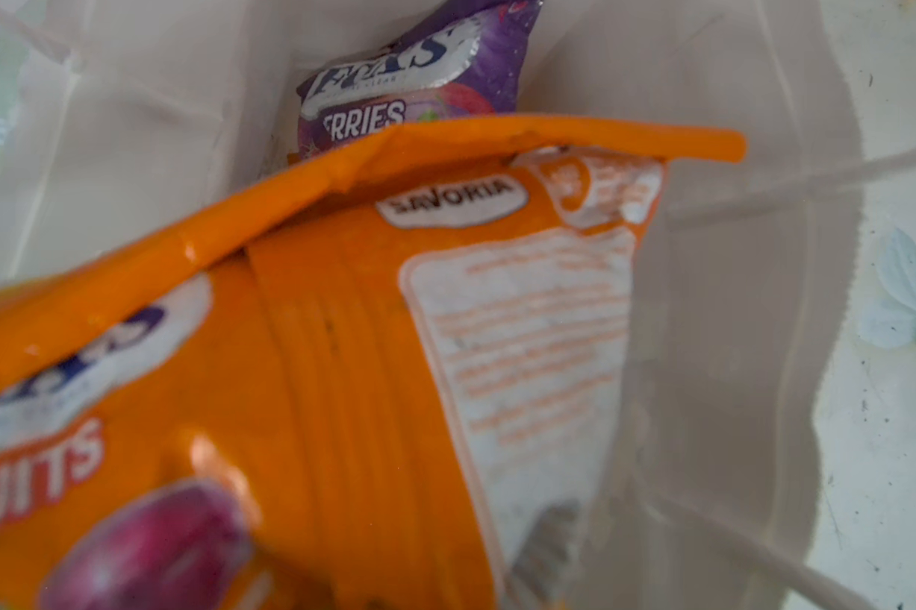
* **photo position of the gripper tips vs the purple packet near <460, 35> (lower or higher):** Lower.
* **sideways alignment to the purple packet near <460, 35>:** Right: 1 in.
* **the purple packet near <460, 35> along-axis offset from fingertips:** 5 in.
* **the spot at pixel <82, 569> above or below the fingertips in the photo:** Below.
